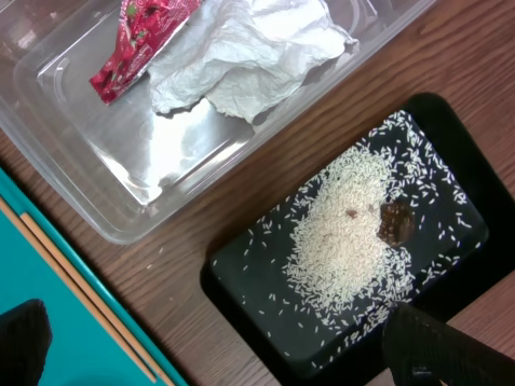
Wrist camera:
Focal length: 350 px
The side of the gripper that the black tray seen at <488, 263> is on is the right.
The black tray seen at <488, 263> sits 0.345 metres from the camera.
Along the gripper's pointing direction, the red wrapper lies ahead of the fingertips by 0.246 metres.
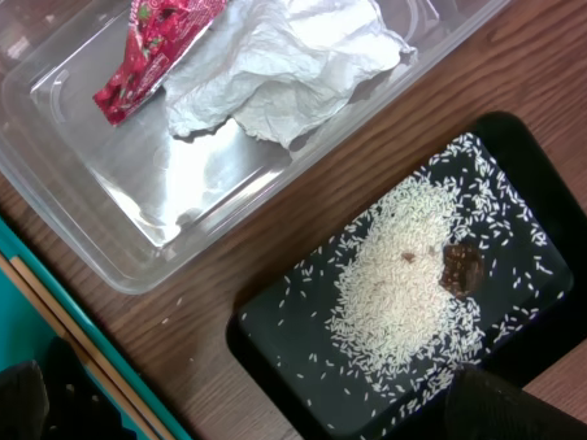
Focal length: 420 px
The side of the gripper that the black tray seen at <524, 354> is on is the right.
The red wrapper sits 0.285 metres from the camera.
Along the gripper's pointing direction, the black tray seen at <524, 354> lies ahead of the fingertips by 0.202 metres.
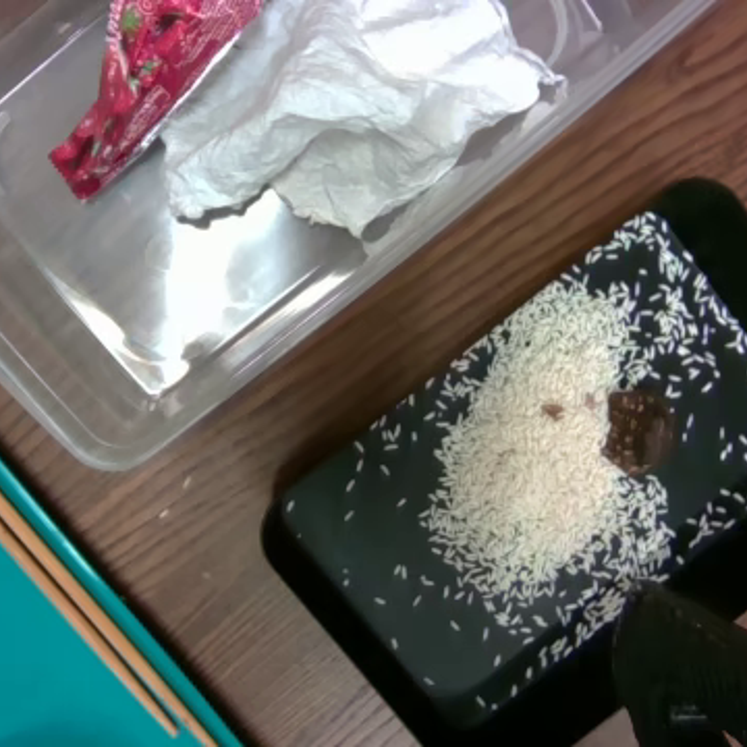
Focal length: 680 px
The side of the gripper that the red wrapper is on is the left.
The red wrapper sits 0.286 metres from the camera.
